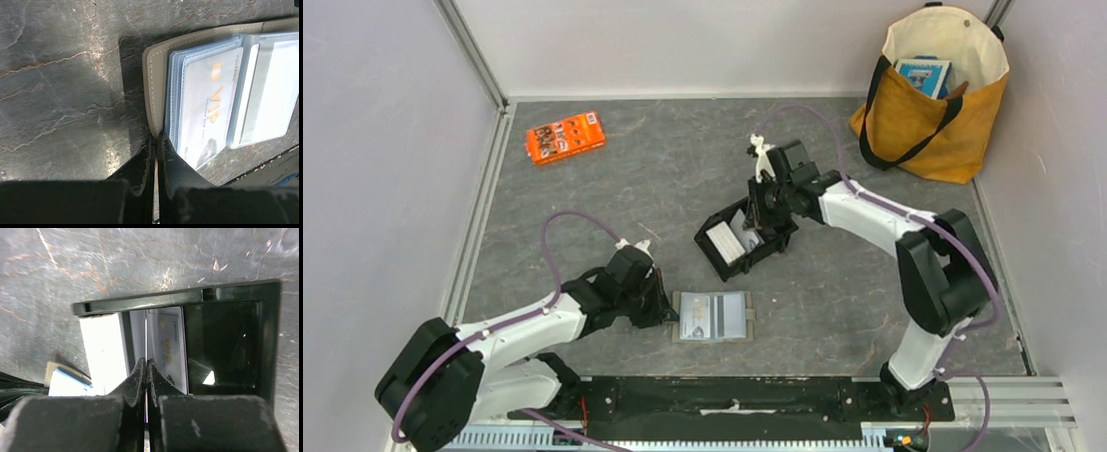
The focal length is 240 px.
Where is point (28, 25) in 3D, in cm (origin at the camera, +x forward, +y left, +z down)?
(10.0, 5.0, -3.6)

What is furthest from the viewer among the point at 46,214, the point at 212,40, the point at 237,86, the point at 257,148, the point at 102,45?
the point at 257,148

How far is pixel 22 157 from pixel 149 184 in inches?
3.23

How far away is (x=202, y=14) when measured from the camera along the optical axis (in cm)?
13.9

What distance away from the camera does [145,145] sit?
123 millimetres

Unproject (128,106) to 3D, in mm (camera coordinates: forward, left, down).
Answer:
(143, 13, -3)

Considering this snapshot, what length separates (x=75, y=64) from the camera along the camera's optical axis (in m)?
0.117

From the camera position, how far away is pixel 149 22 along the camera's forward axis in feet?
0.411

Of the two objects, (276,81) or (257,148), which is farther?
(257,148)

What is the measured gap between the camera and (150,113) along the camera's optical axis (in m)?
0.132

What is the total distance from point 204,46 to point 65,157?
0.100m

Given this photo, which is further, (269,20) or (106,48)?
(269,20)

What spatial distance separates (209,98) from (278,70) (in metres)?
0.063

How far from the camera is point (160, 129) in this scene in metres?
0.141

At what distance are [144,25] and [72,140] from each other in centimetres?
7.5

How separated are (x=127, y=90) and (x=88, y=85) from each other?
0.023 m

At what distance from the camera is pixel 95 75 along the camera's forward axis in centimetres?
12.4

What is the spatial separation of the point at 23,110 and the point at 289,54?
17.1 centimetres

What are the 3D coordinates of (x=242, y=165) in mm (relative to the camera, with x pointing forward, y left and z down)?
(252, -100, 57)

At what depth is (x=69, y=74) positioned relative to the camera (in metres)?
0.117

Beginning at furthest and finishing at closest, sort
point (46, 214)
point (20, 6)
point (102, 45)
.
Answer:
point (102, 45)
point (20, 6)
point (46, 214)

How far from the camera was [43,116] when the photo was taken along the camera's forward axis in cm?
12.1

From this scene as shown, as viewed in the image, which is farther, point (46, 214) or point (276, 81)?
point (276, 81)
